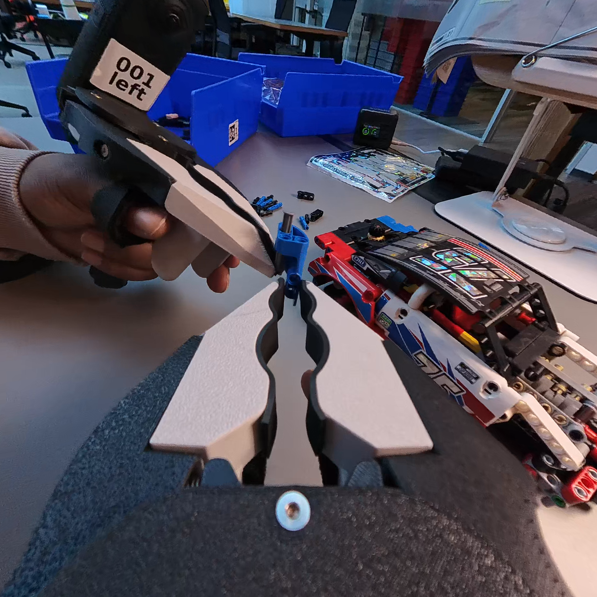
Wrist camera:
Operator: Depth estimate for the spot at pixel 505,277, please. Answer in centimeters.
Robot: 19.0 cm.
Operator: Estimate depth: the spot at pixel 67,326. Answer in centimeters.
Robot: 20.9 cm.
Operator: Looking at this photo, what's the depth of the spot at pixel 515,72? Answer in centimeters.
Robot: 30.1 cm.
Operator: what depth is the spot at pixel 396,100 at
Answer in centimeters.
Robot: 468.4 cm.
